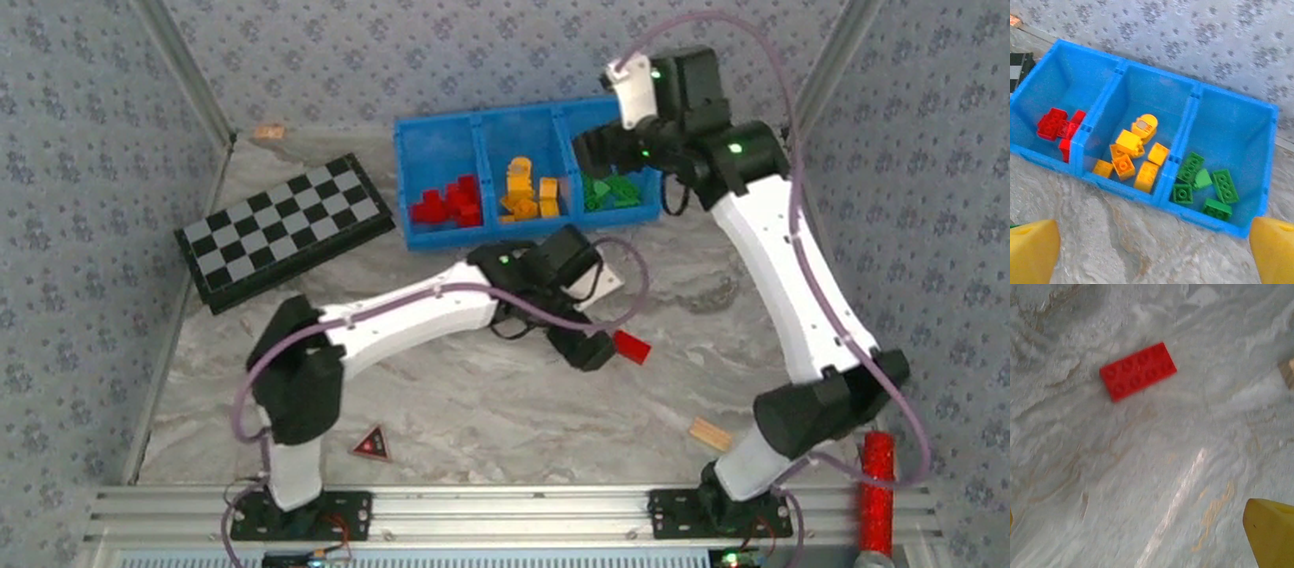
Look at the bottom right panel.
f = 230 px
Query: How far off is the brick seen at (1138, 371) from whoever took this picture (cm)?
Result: That's 20.5 cm.
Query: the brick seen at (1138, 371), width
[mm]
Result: Something like 32 mm.
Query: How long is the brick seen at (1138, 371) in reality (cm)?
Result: It's about 6.4 cm long.
